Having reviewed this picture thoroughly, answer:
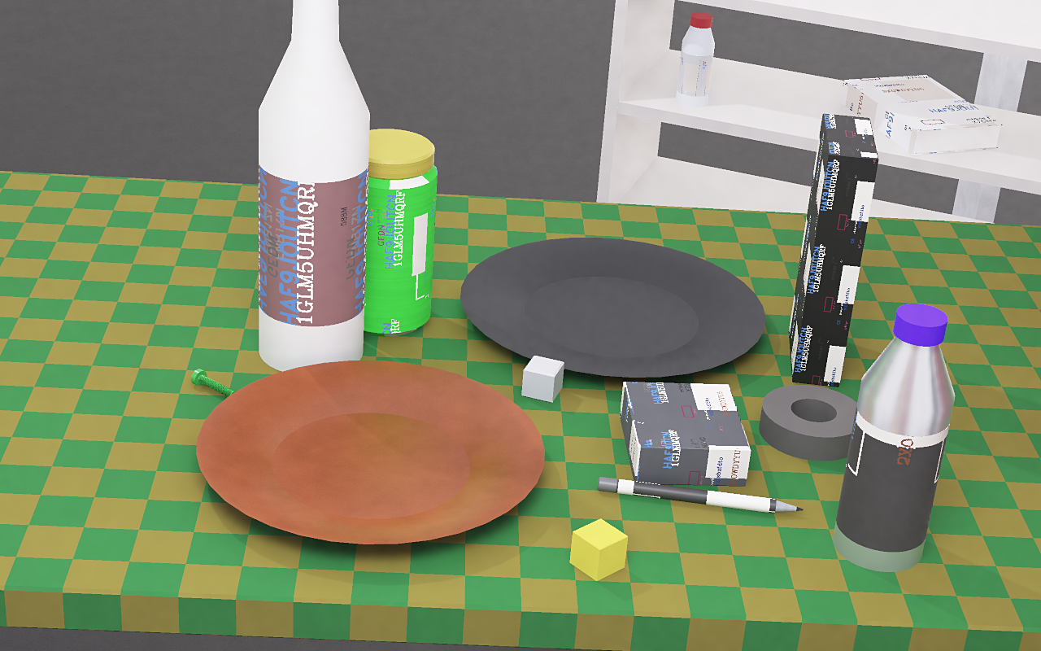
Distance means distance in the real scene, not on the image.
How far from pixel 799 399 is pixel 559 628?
0.960 feet

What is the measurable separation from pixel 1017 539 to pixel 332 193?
0.51 m

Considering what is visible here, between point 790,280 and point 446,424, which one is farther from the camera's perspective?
point 790,280

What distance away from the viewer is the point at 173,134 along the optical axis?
4069 millimetres

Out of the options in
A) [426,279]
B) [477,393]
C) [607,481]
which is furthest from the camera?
[426,279]

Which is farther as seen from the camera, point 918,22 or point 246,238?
point 918,22

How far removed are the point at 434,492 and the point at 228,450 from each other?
0.14 m

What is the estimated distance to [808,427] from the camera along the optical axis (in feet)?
3.94

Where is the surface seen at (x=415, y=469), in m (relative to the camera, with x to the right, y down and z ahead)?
(-0.069, 0.094, 1.149)

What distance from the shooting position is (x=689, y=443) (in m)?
1.15

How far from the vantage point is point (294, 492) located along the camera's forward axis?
1115mm

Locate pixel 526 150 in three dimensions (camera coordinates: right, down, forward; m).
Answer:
(0.014, -0.413, 4.131)

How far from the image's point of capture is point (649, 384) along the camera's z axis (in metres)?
1.22

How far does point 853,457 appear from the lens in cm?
107.4

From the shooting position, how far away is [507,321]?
133.0 cm

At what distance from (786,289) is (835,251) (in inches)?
7.59

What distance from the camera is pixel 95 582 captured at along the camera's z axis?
1.02m
